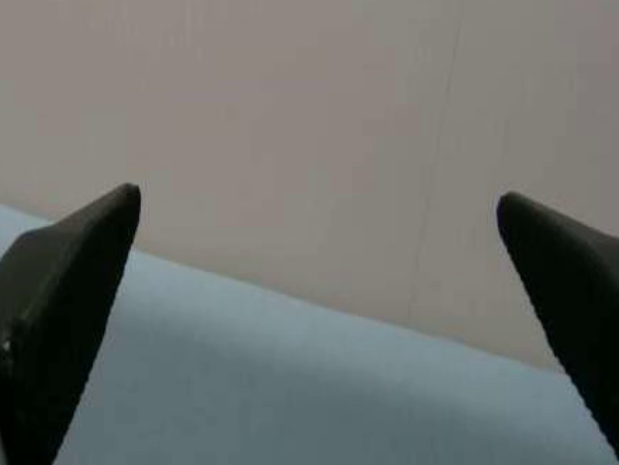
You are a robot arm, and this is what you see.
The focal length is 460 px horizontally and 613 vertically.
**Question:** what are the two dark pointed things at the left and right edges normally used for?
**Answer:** They're used for gripping and holding objects.

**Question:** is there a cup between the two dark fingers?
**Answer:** No, there's no cup between them.

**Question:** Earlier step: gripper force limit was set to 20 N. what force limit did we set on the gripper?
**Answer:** 20 N

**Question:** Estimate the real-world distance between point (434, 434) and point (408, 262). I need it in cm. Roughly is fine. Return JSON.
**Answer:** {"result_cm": 15}

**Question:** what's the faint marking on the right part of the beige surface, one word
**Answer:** Line

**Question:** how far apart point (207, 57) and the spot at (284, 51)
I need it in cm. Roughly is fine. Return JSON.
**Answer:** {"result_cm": 9}

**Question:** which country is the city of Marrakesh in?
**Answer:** Morocco

